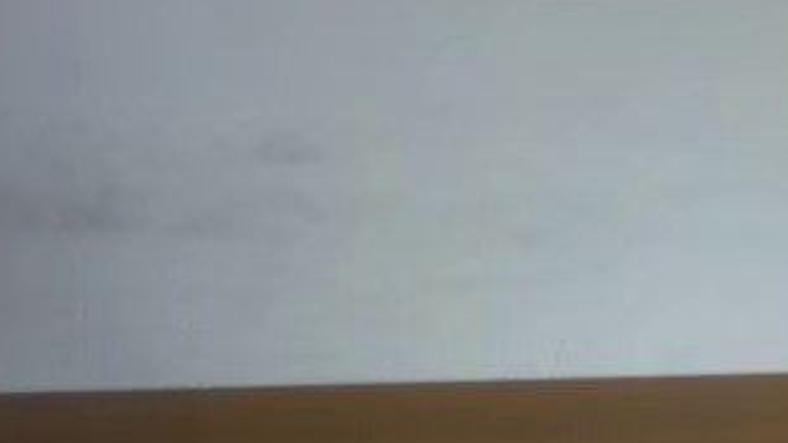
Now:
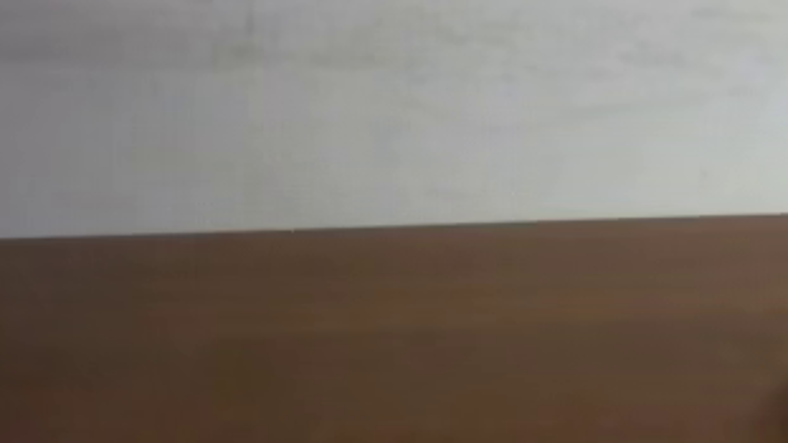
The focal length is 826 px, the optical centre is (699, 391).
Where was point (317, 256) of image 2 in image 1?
[159, 419]
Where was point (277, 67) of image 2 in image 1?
[130, 233]
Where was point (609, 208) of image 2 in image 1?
[467, 371]
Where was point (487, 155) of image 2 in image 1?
[346, 320]
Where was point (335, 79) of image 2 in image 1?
[192, 247]
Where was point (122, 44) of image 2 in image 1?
out of view
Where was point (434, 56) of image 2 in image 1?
[296, 229]
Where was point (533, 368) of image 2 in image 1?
out of view
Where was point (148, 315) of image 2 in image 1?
out of view
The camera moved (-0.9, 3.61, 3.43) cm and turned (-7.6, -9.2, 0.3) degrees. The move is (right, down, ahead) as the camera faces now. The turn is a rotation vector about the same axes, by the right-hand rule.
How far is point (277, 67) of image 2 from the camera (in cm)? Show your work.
Same point in image 1: (130, 233)
Lens distortion: too large to triangulate
Depth ≈ 52.2 cm
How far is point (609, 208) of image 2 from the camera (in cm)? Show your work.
Same point in image 1: (467, 371)
Lens distortion: small
Corrected for the turn = (467, 371) rotated by (7.6, 9.2, -0.3) degrees = (603, 263)
Shift in y = 263 − 208 = 55 px
Pixels from centre = 263 − 391 = -128 px
Depth = (focal length × move down − pixels from centre × move ahead) ÷ shift = (826 × 3.61 − (-128) × 3.43) ÷ 55 = (2981.86 − (-439.04)) ÷ 55 = 3420.9 ÷ 55 = 62.2 cm
